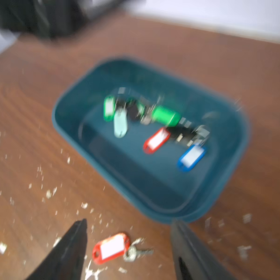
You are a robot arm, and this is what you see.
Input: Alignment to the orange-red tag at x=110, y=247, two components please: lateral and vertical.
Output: Aligning the claw with the orange-red tag at x=110, y=247 in the gripper's frame takes 0.014 m to the left and 0.111 m down.
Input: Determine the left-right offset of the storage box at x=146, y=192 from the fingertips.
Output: The off-center distance of the storage box at x=146, y=192 from the gripper centerline is 0.034 m to the right.
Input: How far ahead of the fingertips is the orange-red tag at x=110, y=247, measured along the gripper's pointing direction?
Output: Along the gripper's pointing direction, the orange-red tag at x=110, y=247 lies ahead of the fingertips by 0.057 m.
